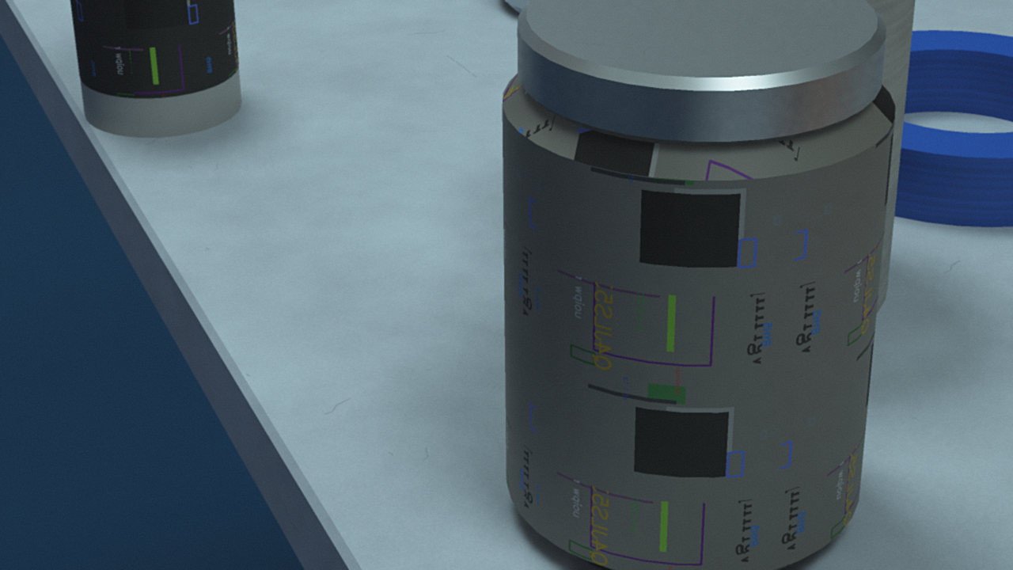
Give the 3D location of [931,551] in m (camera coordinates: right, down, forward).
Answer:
(0.100, 0.063, 0.442)

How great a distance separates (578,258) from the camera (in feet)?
1.300

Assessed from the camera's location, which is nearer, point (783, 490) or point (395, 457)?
point (783, 490)

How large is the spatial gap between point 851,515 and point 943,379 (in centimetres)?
8.4

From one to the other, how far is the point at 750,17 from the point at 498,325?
164 millimetres

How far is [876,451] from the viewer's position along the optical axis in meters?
0.481

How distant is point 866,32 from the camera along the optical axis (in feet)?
1.294

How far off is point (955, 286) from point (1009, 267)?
0.87 inches

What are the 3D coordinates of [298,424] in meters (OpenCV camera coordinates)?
(-0.055, 0.037, 0.495)

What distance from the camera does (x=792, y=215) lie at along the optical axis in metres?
0.384

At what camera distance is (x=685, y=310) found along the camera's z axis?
1.284 feet

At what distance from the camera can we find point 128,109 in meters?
0.662

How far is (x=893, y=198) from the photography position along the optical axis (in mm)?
535

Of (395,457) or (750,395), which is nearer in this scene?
(750,395)

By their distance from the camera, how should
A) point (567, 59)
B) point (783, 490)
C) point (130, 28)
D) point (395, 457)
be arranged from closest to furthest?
point (567, 59), point (783, 490), point (395, 457), point (130, 28)

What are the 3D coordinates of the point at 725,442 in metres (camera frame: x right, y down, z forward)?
(0.048, 0.034, 0.407)

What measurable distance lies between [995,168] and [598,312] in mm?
234

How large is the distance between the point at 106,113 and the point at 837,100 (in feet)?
1.162

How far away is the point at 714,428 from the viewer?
40.4 centimetres

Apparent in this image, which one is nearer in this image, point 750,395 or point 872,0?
point 750,395

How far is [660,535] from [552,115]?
0.098 metres

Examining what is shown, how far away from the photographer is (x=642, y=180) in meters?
0.380

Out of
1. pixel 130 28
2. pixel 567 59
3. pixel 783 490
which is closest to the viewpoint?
pixel 567 59
